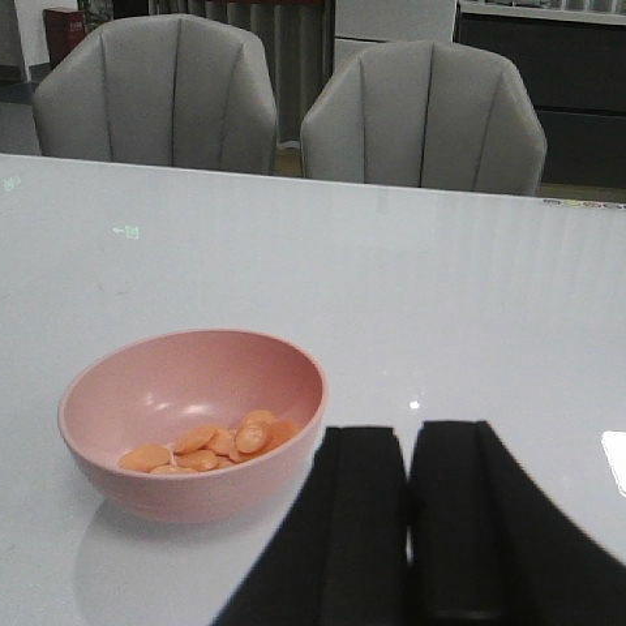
Jaw opening for the pink bowl, in meters? A rough figure will do. Number only.

0.12

what is distance of the pink bowl to the camera
Answer in meters. A rough figure will do. Number only.

0.39

